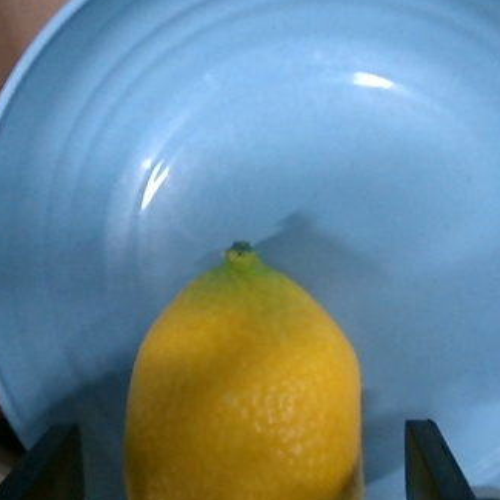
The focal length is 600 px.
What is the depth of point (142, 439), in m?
0.126
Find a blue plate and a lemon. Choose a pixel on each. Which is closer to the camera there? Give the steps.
Blue plate: pixel (370, 86), depth ≈ 15.5 cm
Lemon: pixel (243, 405), depth ≈ 12.0 cm
Compare the depths: 12.0 < 15.5
Closer to the camera: lemon
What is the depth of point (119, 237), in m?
0.168
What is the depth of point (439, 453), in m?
0.130
